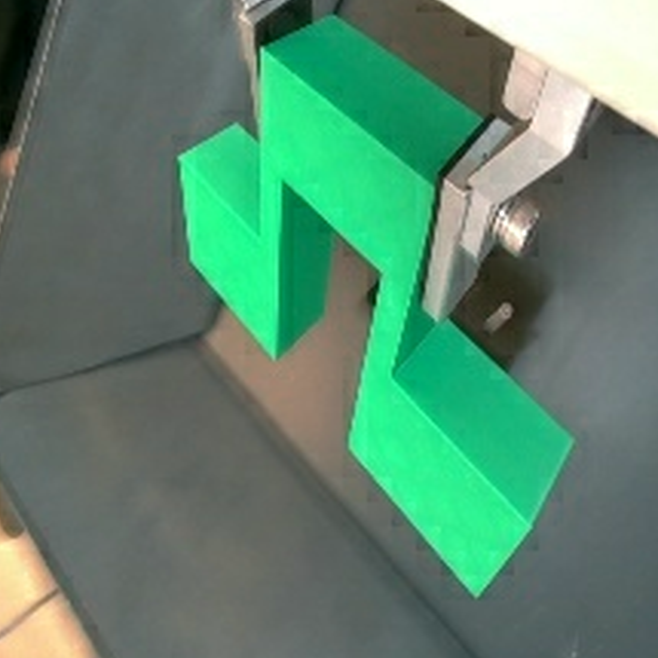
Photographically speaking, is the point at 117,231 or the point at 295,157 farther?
the point at 117,231

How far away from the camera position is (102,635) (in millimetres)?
407

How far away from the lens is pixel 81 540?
0.437m

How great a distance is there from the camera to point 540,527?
1.273 feet

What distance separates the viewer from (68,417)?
1.599 ft

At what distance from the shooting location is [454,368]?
156mm

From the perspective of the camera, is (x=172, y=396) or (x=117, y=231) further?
(x=172, y=396)

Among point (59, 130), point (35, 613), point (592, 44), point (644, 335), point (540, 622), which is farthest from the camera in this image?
point (35, 613)

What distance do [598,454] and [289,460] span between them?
0.911 ft

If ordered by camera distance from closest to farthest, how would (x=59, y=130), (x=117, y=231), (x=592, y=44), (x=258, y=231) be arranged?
(x=592, y=44) → (x=258, y=231) → (x=59, y=130) → (x=117, y=231)

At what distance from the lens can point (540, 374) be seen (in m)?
0.383

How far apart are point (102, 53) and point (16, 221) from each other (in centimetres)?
14.4

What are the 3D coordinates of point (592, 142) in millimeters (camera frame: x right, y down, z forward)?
(203, -108, 359)

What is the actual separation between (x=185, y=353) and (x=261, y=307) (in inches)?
14.25

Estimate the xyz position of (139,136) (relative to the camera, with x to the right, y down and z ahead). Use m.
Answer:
(-0.177, -0.136, 0.442)

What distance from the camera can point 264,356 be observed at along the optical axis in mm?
496

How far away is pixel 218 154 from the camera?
7.64 inches

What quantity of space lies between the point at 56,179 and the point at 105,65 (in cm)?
9.2

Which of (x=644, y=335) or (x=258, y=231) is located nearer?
(x=258, y=231)

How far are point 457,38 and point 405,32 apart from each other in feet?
0.155

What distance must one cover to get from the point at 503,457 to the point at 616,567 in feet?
0.987

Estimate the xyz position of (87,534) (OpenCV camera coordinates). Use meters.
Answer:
(-0.220, 0.140, 0.440)

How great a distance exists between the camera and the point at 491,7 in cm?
6.7
